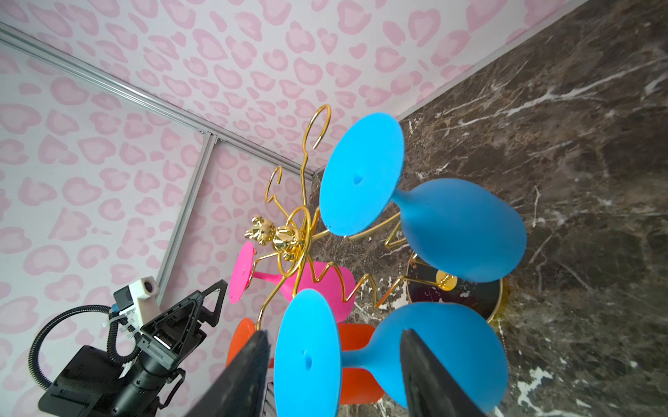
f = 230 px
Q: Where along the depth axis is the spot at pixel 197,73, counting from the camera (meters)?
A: roughly 0.628 m
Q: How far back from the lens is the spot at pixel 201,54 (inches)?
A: roughly 22.6 in
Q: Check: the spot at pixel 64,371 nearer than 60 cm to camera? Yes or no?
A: yes
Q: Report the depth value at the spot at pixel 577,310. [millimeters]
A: roughly 262 mm
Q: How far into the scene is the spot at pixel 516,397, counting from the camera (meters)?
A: roughly 0.283 m
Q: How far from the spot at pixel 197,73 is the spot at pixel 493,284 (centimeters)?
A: roughly 79.1 cm
